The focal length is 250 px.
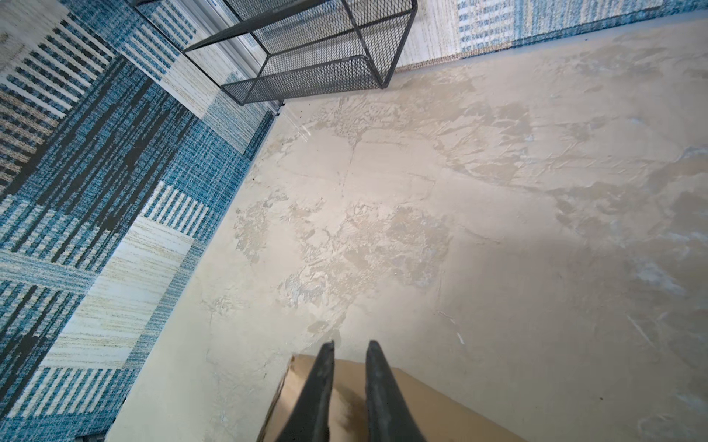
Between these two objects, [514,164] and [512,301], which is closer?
[512,301]

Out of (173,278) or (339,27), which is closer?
(339,27)

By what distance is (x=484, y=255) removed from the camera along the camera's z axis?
0.23 metres

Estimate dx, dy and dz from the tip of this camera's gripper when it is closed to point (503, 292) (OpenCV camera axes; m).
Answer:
(0.133, 0.010, 0.120)

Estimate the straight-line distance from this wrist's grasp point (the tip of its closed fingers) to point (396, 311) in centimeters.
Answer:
17.0

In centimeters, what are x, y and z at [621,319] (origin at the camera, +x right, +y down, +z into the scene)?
(19.1, 6.7, 17.4)

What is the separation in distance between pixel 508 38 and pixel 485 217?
25.7 centimetres

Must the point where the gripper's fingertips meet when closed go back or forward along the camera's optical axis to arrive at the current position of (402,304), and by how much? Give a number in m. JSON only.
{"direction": "forward", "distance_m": 0.159}

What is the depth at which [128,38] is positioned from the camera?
0.42 meters

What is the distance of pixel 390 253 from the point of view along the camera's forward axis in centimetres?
28.3

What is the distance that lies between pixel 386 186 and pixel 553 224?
0.17m

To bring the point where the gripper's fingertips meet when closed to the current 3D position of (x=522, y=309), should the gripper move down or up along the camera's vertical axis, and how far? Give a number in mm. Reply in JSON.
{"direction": "down", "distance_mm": 20}

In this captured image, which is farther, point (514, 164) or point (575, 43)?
point (575, 43)

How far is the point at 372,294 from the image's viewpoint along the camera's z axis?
0.27 m

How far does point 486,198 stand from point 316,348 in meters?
0.24

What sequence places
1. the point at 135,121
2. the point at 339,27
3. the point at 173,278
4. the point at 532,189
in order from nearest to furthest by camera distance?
the point at 532,189 → the point at 339,27 → the point at 135,121 → the point at 173,278

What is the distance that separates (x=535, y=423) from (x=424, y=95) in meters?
0.35

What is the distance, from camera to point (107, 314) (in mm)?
444

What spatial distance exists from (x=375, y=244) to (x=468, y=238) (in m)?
0.10

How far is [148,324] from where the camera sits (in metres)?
0.49

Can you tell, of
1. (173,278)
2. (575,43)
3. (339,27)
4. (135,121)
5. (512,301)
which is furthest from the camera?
(173,278)

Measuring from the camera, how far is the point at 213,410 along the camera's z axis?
1.031 ft

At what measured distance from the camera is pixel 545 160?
0.24 m

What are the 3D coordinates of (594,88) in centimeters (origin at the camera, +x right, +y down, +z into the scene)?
(24.5, -12.1, 24.9)

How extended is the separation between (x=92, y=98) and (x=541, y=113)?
628 mm

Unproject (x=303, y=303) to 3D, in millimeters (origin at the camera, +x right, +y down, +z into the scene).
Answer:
(-59, 101, 315)

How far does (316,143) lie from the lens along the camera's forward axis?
44.5 cm
